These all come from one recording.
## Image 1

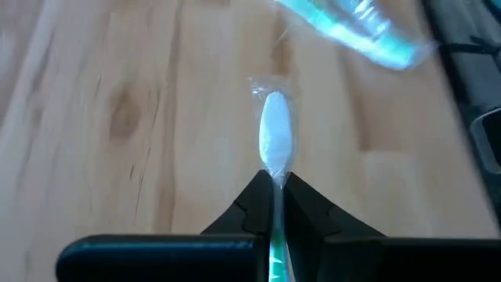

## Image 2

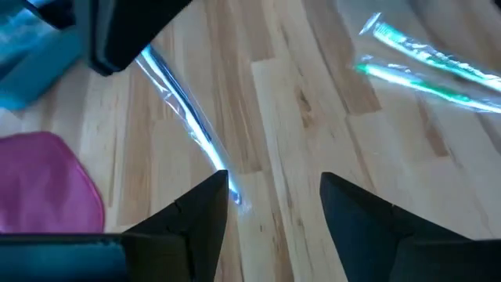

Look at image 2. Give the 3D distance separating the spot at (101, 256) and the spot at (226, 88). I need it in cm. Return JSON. {"result_cm": 29.3}
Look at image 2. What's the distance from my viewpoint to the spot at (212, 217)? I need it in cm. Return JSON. {"result_cm": 7.9}
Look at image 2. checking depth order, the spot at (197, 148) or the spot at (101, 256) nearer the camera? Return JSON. {"result": "spot at (101, 256)"}
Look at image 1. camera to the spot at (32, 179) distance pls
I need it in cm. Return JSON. {"result_cm": 13.6}
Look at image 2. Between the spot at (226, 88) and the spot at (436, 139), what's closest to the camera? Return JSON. {"result": "spot at (436, 139)"}
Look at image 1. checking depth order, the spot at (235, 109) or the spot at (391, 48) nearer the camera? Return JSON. {"result": "spot at (235, 109)"}
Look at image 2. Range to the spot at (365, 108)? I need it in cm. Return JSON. {"result_cm": 28.2}
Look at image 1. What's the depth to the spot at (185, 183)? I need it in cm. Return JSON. {"result_cm": 15.0}
